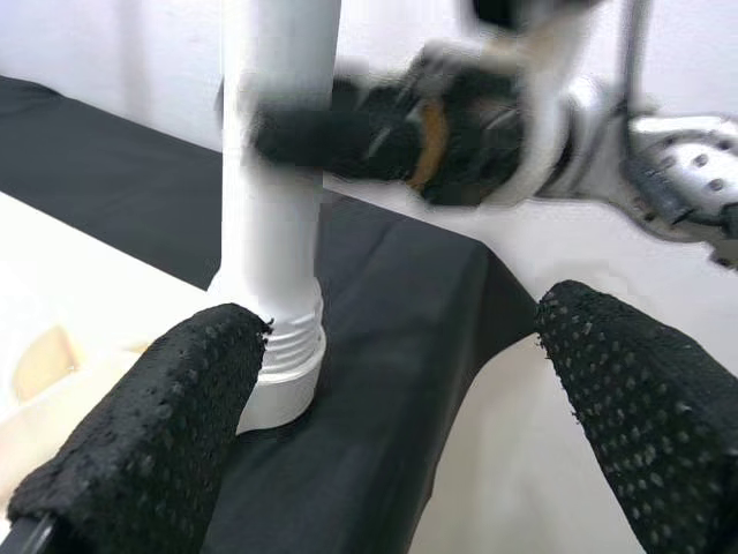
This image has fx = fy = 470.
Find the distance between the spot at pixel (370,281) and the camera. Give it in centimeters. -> 42.2
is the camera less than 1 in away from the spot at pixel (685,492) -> No
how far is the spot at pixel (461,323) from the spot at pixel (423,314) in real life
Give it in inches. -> 1.4
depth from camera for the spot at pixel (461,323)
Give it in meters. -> 0.400
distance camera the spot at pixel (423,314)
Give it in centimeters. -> 39.1
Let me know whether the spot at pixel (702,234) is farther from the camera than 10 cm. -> Yes
